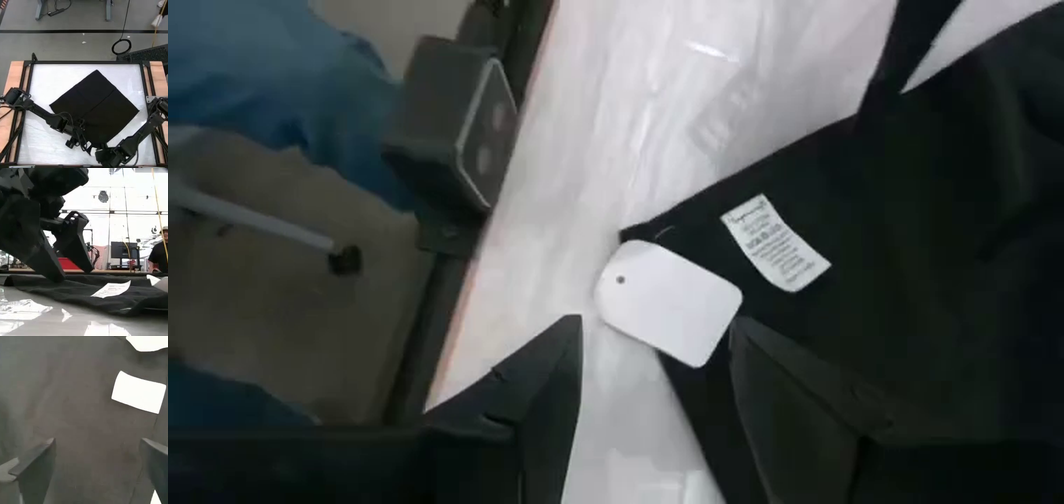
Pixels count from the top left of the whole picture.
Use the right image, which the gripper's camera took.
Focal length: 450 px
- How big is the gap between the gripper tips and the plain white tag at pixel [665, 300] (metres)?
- approx 0.080 m
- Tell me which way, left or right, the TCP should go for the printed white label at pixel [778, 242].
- Right, that's it.
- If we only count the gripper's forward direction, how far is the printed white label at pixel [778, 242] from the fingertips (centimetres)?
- Around 9.3 cm to go.
